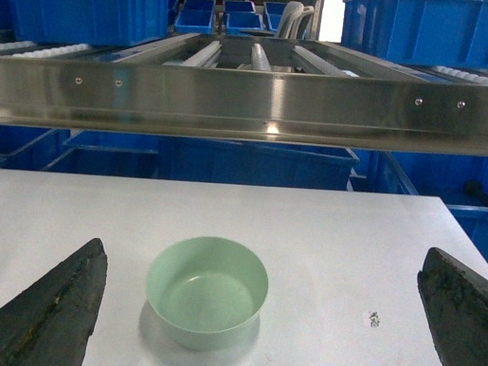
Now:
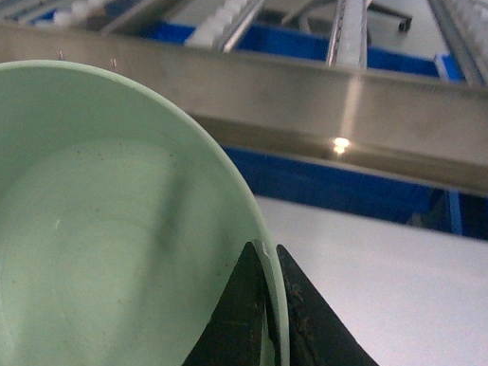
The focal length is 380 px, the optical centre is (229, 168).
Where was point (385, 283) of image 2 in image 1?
[313, 216]
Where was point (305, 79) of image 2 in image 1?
[243, 76]
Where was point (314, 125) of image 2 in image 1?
[251, 107]
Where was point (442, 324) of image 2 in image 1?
[353, 231]
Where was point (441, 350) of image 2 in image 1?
[355, 242]
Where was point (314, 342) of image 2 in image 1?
on the gripper
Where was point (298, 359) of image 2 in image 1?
on the gripper
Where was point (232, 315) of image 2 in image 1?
on the gripper
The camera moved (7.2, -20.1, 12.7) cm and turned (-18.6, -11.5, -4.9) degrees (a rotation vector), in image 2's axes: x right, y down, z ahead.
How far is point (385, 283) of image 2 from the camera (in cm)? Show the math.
Match in image 1: (313, 216)
Lens distortion: small
With the camera's turn undone = (313, 216) rotated by (18.6, 11.5, 4.9) degrees = (400, 101)
Disparity in y = 101 - 283 = -182 px
Pixels from centre = 101 - 168 = -67 px
Depth = (focal length * move down - pixels from centre * move ahead) / disparity = (380 * (-20.1) - (-67) * 12.7) / (-182) = (-7638 - (-850.9)) / (-182) = -6787.1 / (-182) = 37.3 cm
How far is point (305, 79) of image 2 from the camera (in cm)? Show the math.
Match in image 1: (243, 76)
Lens distortion: small
With the camera's turn undone = (243, 76) rotated by (18.6, 11.5, 4.9) degrees = (345, -72)
Disparity in y = -72 - 79 = -151 px
Pixels from centre = -72 - 168 = -240 px
Depth = (focal length * move down - pixels from centre * move ahead) / disparity = (380 * (-20.1) - (-240) * 12.7) / (-151) = (-7638 - (-3048)) / (-151) = -4590 / (-151) = 30.4 cm
